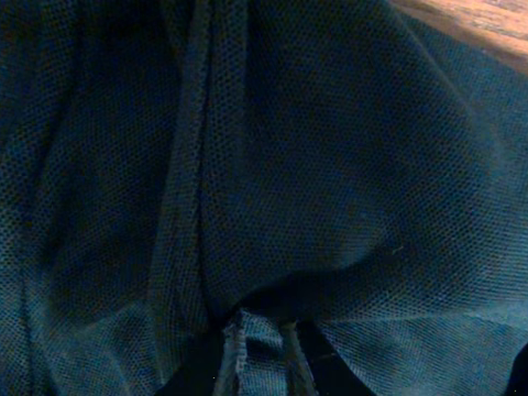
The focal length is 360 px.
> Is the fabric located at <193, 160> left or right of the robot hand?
The answer is left.
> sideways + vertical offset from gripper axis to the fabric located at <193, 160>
Move the gripper 15 mm to the left and 44 mm up.
